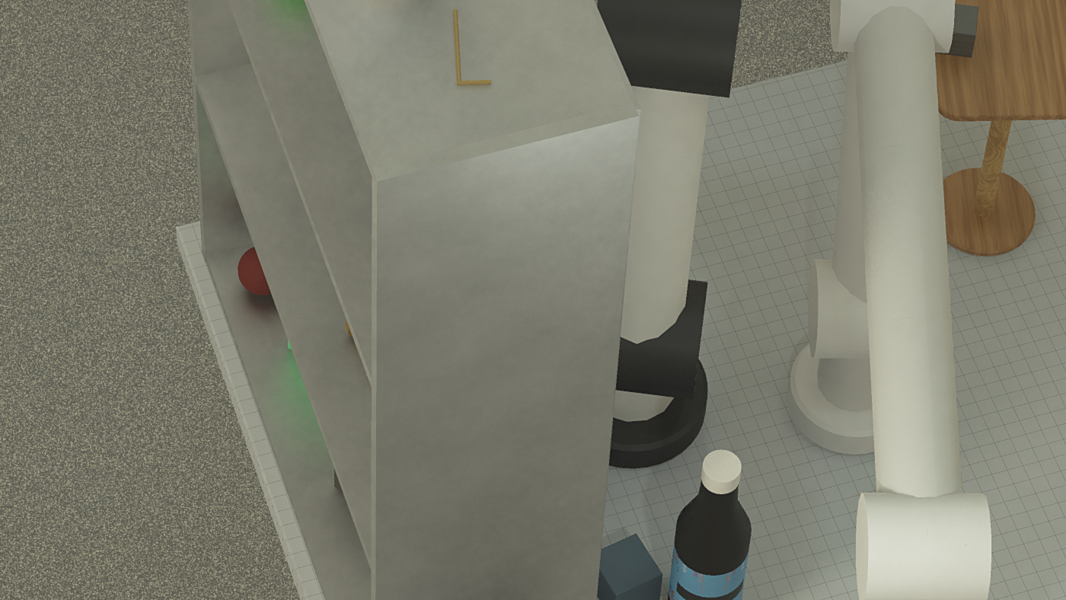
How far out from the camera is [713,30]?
3134 millimetres

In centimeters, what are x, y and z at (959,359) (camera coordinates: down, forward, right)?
(5.1, 358.6, 36.6)

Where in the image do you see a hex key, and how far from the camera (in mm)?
(457,56), 2780 mm

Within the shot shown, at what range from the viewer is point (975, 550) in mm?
3005

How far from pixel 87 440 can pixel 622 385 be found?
1.307m

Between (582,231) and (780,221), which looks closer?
(582,231)

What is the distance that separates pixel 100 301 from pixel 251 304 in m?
1.164

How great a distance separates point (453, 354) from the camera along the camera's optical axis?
2923 mm

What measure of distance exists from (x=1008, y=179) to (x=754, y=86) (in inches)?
9.60

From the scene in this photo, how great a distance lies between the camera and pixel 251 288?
3563mm

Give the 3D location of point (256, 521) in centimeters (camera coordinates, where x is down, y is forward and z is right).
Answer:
(24.2, 456.1, -30.1)

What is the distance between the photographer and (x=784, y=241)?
143.69 inches

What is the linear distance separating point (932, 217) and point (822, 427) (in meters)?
0.391

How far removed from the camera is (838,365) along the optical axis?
11.369ft

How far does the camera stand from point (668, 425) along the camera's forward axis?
3497 mm

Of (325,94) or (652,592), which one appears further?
(652,592)

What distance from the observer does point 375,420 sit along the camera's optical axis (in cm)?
296.2

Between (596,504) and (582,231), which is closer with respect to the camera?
(582,231)
